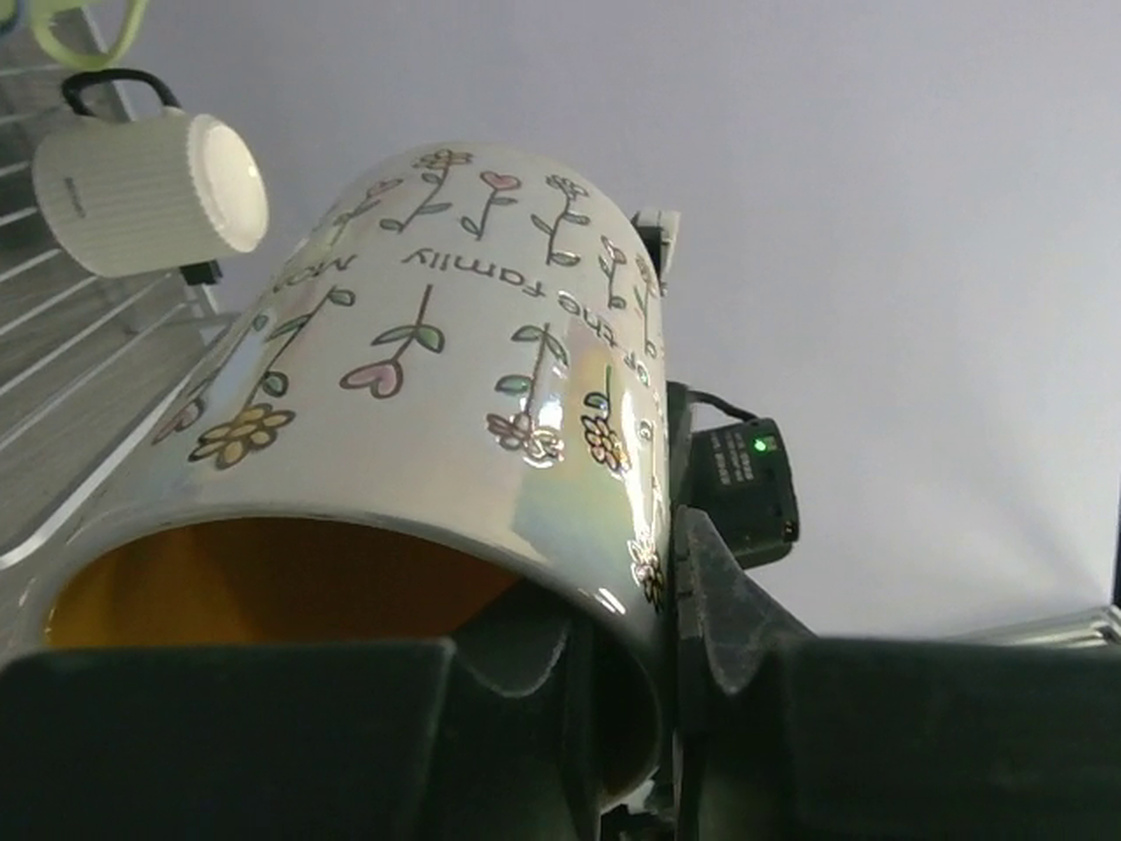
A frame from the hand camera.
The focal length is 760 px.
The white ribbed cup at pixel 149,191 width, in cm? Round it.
8 cm
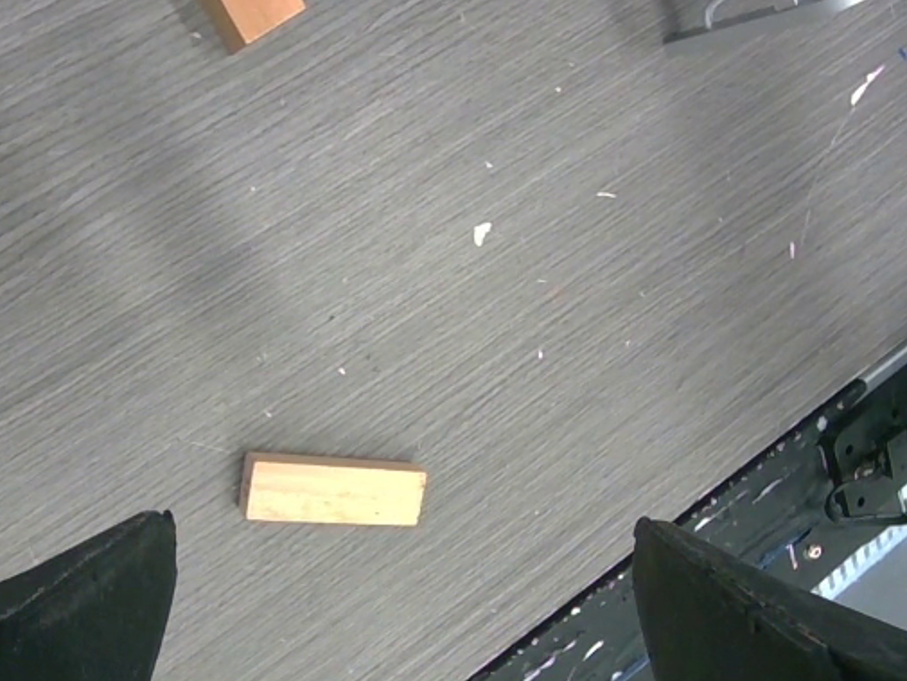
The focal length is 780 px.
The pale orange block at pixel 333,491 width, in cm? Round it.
3 cm
